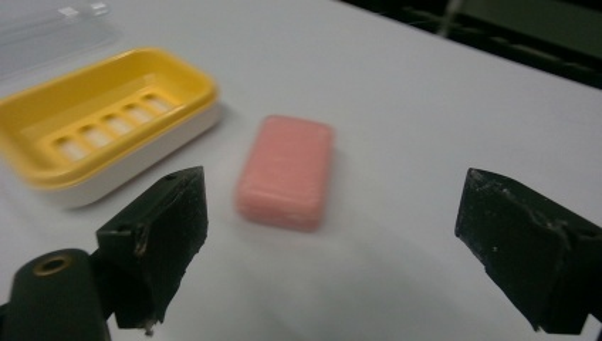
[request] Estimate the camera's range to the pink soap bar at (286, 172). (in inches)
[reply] 7.3 in
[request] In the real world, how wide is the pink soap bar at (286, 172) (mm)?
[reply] 52 mm
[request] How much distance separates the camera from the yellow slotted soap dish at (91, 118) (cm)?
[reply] 23.0 cm
